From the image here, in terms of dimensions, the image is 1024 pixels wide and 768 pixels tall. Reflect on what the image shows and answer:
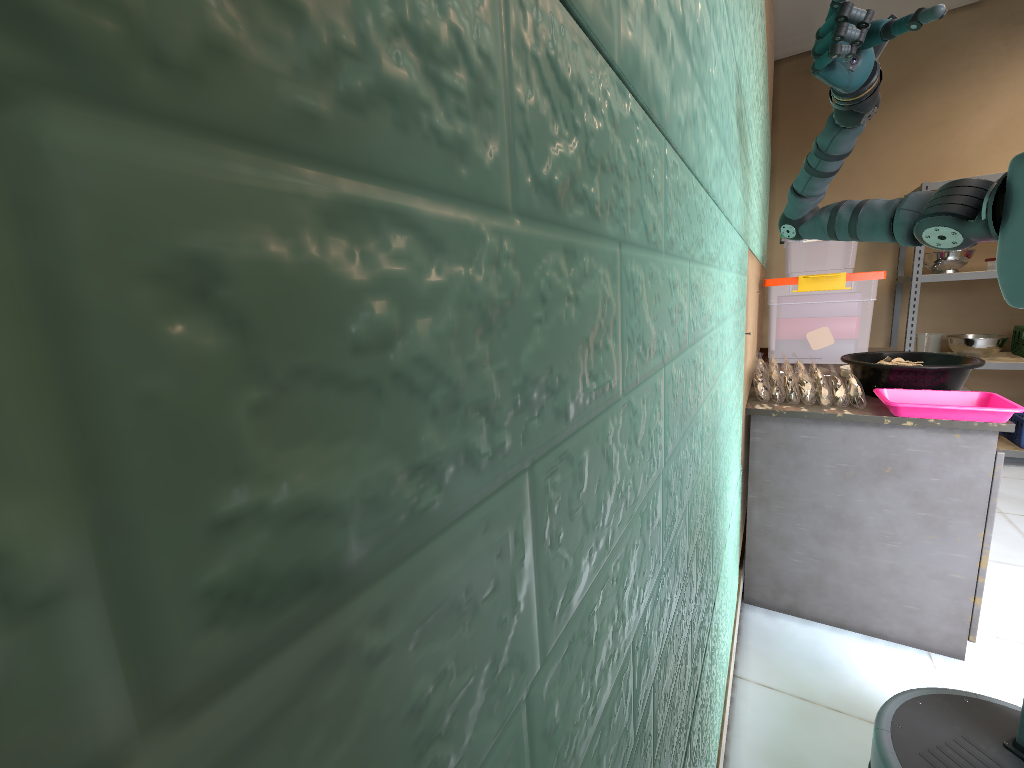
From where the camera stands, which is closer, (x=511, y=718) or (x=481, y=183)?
(x=481, y=183)

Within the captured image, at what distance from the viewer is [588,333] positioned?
0.187m

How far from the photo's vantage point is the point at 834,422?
1.306m

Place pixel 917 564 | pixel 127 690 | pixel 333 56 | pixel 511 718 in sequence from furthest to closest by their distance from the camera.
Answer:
pixel 917 564, pixel 511 718, pixel 333 56, pixel 127 690

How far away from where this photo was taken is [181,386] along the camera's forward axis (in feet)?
0.193

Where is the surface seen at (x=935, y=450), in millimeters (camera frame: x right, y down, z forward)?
(1167, 183, 1201)

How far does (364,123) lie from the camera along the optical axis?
83 mm

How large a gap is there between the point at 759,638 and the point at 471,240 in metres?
1.727

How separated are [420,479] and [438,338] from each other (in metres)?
0.033

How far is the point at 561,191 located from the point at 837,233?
38.33 inches

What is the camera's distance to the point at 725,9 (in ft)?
1.769

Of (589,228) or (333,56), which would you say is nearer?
(333,56)

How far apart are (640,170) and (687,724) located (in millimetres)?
599

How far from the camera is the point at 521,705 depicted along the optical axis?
0.148 meters

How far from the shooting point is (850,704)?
1153mm

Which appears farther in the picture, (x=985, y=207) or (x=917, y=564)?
(x=917, y=564)

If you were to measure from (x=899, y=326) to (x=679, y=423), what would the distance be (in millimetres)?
3549

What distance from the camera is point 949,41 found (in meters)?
2.560

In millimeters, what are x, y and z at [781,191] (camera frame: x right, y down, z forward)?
(1919, -1371, 3103)

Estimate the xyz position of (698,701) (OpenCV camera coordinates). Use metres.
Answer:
(0.251, 0.427, 0.585)

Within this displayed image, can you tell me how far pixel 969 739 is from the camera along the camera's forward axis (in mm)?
837

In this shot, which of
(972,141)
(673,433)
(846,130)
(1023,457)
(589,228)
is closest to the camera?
(589,228)

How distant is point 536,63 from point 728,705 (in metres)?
1.464
